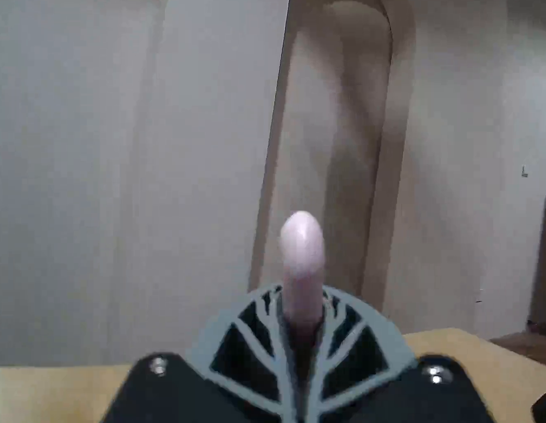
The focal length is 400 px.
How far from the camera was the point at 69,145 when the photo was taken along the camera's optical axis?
158.3 cm

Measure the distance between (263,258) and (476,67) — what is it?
188.0 cm

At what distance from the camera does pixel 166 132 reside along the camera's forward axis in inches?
63.86

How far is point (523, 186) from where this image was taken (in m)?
3.13

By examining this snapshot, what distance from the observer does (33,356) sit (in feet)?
5.33

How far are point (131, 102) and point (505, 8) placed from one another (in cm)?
258.4

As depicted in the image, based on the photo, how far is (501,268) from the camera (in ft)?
10.30

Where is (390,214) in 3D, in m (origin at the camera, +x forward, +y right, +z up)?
(2.319, 0.695, -0.029)

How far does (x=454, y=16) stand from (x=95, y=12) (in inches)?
80.48

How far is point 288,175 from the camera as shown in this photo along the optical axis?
2.13 m

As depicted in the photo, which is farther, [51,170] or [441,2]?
[441,2]

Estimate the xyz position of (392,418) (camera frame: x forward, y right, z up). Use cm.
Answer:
(6.6, 2.0, -3.6)

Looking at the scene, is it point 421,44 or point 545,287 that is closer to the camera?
point 421,44

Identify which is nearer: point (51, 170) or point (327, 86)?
point (51, 170)

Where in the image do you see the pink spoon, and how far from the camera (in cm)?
[302,270], 10.1 cm

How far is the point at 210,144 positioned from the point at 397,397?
169.9 centimetres

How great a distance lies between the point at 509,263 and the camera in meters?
3.19

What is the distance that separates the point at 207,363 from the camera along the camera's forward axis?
8.8 centimetres
